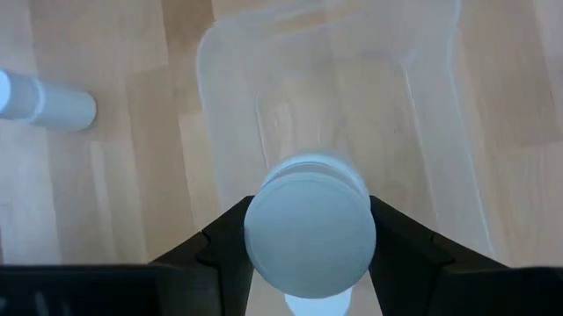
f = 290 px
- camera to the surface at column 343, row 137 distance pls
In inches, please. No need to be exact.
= 9
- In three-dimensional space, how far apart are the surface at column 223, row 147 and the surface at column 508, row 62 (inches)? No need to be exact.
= 9
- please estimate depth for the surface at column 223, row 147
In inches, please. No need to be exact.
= 10
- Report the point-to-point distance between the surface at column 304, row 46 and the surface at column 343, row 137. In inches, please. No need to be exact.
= 3
